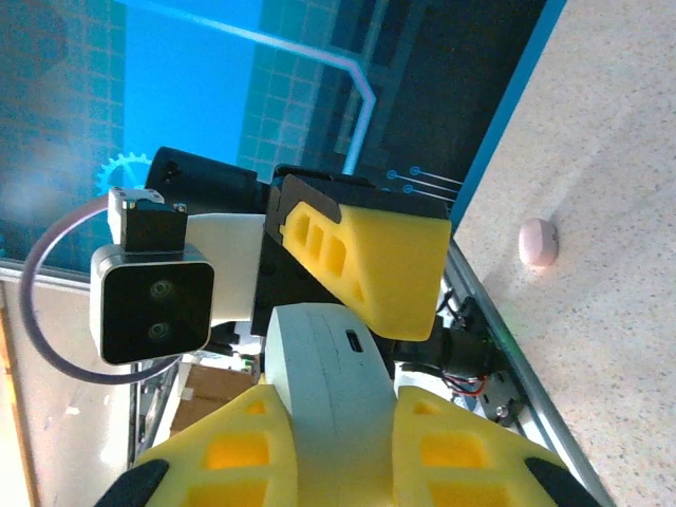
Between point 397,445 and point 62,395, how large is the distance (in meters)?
4.88

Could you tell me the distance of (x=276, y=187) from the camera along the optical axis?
166 mm

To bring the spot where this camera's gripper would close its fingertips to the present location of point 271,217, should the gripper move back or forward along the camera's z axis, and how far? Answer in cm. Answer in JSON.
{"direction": "forward", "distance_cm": 7.2}

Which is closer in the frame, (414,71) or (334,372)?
(334,372)

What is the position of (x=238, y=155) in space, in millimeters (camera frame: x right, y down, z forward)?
(-178, -179, 727)

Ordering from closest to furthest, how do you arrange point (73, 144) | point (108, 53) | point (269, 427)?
1. point (269, 427)
2. point (108, 53)
3. point (73, 144)

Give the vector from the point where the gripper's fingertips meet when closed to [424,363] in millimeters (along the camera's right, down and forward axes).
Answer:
(104, 98, 424)

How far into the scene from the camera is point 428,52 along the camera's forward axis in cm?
65.7

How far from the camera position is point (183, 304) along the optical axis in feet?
0.53

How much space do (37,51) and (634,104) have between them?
2.630 ft

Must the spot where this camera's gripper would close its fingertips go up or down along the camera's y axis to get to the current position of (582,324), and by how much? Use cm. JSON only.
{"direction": "down", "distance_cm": 3.4}

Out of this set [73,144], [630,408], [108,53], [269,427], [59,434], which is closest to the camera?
[269,427]

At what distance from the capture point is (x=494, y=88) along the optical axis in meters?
0.69

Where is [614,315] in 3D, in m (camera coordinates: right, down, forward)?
(0.258, 0.054, 0.384)

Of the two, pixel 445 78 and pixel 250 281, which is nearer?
pixel 250 281

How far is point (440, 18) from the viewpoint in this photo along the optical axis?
0.63 meters

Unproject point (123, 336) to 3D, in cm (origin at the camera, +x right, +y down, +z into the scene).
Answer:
(-7.9, 2.9, 15.0)

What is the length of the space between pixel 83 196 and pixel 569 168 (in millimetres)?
782

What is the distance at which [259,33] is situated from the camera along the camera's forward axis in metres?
0.63

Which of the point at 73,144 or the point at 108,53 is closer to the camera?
the point at 108,53

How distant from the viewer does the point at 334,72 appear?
26.16 inches

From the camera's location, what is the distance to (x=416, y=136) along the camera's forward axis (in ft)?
2.39

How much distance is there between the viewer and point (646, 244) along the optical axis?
1.204ft

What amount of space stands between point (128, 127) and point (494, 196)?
609 mm

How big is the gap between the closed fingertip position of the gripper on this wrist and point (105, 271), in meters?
0.10

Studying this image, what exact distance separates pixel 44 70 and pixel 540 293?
788 millimetres

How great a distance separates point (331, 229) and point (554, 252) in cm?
43.2
